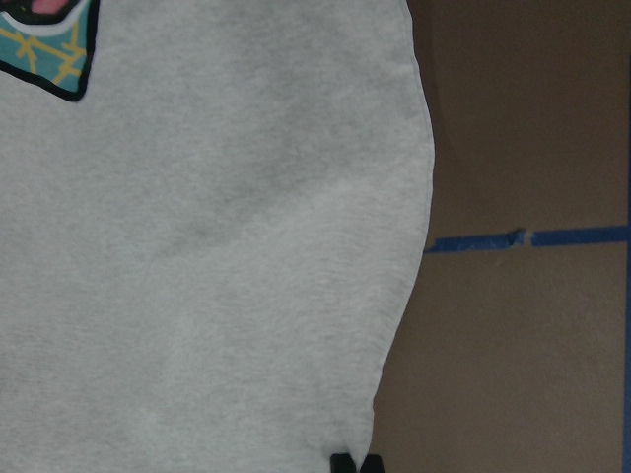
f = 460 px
1. What distance separates point [506, 389] from the camera in inches? Just the number.
12.6
2. How far from the camera would you say point [558, 279] is in inches? Just the number.
11.5
3. Can you tell if point [610, 416] is more than 30in away from the camera?
nope
